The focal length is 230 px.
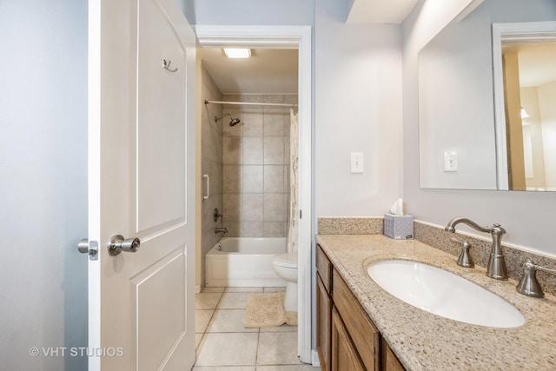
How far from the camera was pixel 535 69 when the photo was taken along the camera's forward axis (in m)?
0.70

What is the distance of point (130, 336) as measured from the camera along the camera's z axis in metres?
0.85

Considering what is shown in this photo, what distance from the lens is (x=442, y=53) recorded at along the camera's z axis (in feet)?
3.67

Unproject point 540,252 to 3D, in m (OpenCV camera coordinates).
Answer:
(0.79, 0.20, 0.70)

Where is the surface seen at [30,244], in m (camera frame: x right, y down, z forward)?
(-0.75, 0.18, 0.70)

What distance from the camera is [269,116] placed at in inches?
133

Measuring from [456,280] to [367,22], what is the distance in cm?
147

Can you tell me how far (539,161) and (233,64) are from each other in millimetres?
2541

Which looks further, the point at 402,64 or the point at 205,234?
the point at 205,234

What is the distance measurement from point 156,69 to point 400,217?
141 cm

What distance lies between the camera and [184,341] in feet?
4.25

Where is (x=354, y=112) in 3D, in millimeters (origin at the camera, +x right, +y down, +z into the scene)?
(467, -449, 1429)

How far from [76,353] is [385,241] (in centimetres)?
137

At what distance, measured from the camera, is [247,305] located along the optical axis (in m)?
2.12

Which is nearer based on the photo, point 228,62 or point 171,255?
point 171,255

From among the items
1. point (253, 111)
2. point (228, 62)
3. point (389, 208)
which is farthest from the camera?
point (253, 111)

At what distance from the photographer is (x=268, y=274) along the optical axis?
256cm

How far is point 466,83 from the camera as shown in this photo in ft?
3.17

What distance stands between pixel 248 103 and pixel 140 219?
225 cm

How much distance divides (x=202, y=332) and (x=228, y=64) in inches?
99.7

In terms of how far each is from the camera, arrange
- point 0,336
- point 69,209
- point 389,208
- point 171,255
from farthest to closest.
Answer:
point 389,208 → point 171,255 → point 69,209 → point 0,336

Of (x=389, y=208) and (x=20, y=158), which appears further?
(x=389, y=208)

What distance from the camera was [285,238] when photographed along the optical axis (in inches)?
131
